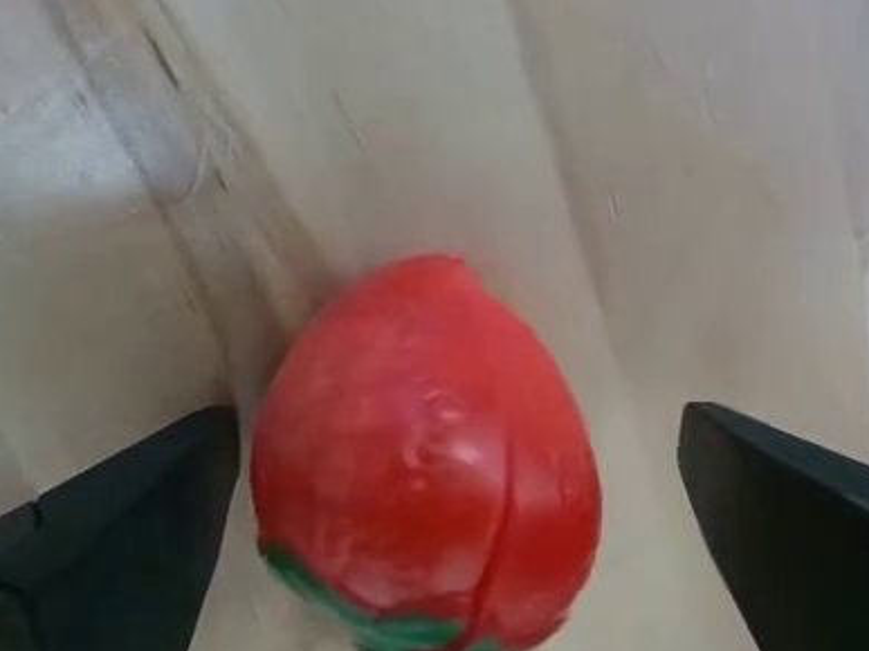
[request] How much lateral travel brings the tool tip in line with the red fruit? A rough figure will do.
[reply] Left: 8 mm.
